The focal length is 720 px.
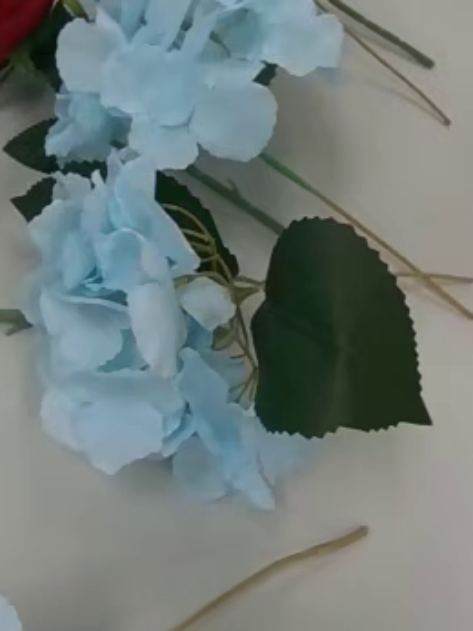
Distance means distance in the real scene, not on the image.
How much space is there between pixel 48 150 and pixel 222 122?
9.2 cm

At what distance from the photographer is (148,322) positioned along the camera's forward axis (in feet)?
0.859

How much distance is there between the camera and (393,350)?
0.270 metres

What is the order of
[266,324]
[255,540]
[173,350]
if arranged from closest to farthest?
1. [173,350]
2. [266,324]
3. [255,540]

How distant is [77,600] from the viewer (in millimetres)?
304

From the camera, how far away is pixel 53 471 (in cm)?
32.1

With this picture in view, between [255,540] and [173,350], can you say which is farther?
[255,540]

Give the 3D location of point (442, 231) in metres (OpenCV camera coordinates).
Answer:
(0.136, -0.056, 0.481)

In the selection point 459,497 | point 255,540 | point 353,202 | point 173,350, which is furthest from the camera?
point 353,202

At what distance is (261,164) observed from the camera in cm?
44.3

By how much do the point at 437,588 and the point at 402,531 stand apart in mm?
31

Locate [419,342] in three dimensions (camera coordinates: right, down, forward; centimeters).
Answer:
(10.8, 1.6, 43.4)

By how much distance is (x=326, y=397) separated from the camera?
263mm

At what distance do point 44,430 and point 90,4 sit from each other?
0.921 feet

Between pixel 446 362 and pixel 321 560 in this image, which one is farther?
pixel 446 362

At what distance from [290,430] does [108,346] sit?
0.080 meters

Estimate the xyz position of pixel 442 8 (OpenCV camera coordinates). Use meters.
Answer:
(0.171, -0.256, 0.593)

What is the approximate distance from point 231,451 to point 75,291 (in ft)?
0.309

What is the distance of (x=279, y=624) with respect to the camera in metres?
0.334

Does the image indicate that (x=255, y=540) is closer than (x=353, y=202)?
Yes

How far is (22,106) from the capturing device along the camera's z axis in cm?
39.4

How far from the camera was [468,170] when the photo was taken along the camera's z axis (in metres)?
0.518

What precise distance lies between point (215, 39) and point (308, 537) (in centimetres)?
25.1
